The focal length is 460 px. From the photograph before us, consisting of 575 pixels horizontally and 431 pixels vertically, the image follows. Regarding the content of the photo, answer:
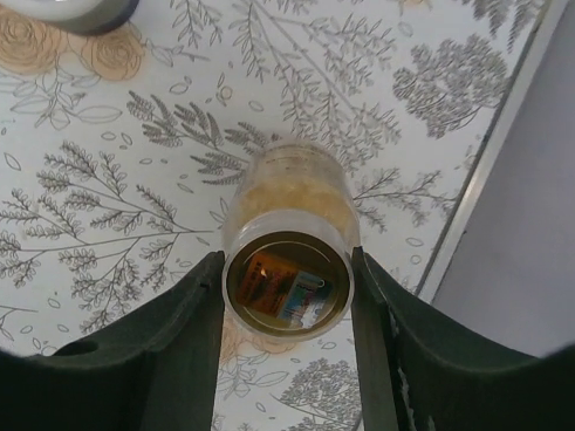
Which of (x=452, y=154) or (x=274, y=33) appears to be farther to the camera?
(x=452, y=154)

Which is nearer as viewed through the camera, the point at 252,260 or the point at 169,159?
the point at 252,260

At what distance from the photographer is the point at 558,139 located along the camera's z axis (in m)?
0.257

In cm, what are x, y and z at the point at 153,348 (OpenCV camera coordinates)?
(-2.1, 2.1, 7.4)

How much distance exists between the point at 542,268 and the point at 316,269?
166mm

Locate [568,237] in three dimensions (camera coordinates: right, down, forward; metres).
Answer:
(0.145, 0.011, 0.233)

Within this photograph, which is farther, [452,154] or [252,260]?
[452,154]

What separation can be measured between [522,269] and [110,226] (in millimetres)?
226

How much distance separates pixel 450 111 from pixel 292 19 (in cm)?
10.3

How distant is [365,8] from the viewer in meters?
0.235

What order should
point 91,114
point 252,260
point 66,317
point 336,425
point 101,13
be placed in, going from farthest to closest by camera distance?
point 66,317, point 91,114, point 101,13, point 252,260, point 336,425

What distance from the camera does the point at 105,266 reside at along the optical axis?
9.71 inches

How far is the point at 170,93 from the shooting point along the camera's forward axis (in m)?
0.229

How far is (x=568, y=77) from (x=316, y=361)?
0.226m

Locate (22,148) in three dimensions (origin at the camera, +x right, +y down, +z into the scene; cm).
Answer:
(-12.9, -3.3, 22.4)

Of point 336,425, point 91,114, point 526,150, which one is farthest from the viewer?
point 526,150

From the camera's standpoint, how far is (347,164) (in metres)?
0.256

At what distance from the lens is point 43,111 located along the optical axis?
22.1cm

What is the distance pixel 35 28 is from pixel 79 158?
0.205 ft

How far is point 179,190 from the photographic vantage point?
0.797 ft

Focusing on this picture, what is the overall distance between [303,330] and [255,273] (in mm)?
25

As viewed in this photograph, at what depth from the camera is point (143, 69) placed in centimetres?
22.4

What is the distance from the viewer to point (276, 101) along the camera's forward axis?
0.786ft
